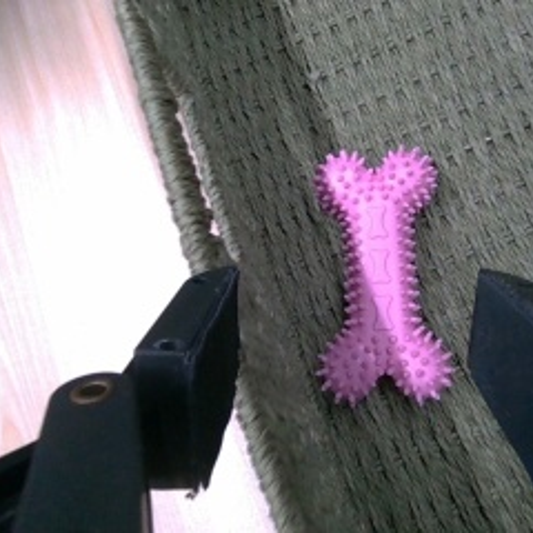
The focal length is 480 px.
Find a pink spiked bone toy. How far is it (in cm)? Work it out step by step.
Position in the image: (385, 343)
Endpoints: (378, 170), (385, 374)
Size in the image = sqrt((385 - 378)^2 + (374 - 170)^2) = 204 px
Physical size ≈ 9.1 cm
Depth = focal length * physical size / size in the image = 480 * 9.1 / 204 = 21.4 cm
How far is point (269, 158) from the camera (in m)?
0.266
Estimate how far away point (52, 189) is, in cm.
29.3
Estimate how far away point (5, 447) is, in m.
0.263
